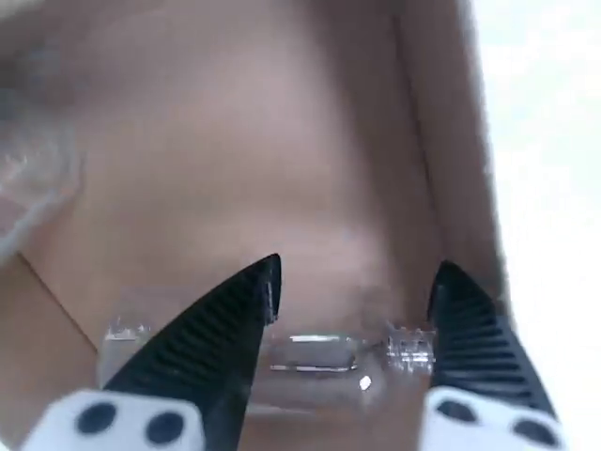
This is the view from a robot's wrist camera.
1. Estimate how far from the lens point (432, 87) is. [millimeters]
Close to 127 mm.
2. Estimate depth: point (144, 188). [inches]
6.2 in.
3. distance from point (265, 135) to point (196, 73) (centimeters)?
Best guess: 3.0 cm.
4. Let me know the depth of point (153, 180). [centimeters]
Looks like 15.6 cm.
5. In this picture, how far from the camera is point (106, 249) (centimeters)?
16.9 cm, roughly.
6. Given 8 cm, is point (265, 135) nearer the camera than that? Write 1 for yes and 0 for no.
0
